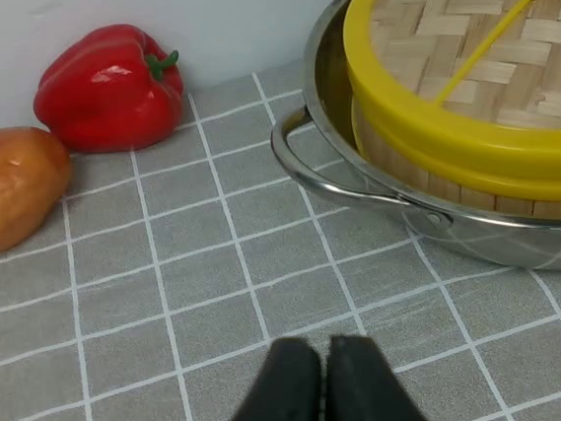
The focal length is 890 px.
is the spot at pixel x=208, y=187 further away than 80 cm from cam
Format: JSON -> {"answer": false}
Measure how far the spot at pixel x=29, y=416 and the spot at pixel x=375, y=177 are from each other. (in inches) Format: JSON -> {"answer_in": 8.1}
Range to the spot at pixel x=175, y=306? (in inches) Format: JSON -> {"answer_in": 18.9}
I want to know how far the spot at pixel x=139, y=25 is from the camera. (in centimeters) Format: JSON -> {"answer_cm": 57.8}
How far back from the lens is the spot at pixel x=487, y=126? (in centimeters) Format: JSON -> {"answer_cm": 41.0}
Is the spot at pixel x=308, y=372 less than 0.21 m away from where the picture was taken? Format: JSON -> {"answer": true}
